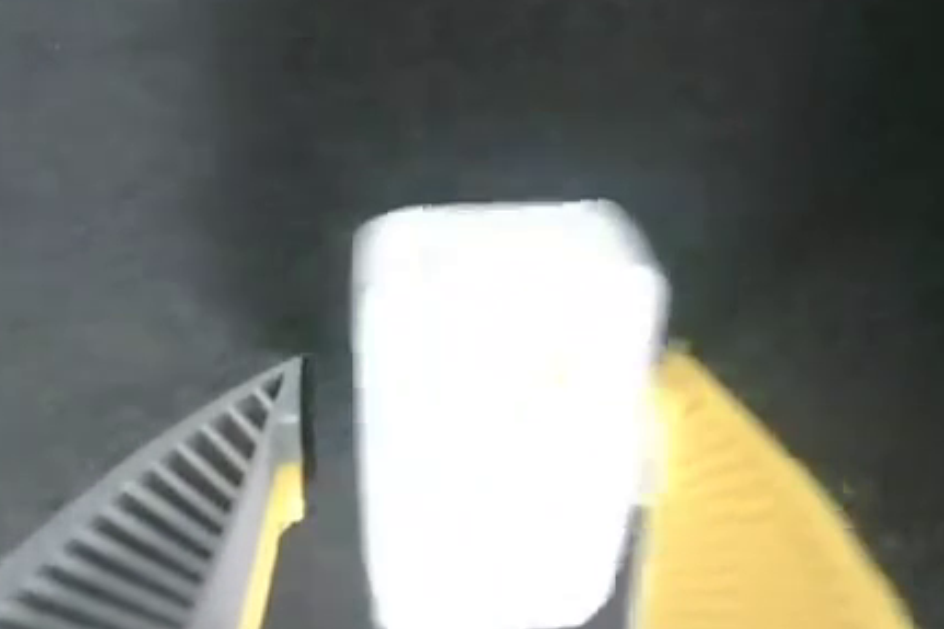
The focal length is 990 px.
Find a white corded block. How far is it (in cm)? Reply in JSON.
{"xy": [507, 318], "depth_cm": 10.6}
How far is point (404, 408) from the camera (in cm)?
11.1
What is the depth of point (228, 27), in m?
0.104
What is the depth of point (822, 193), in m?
0.113
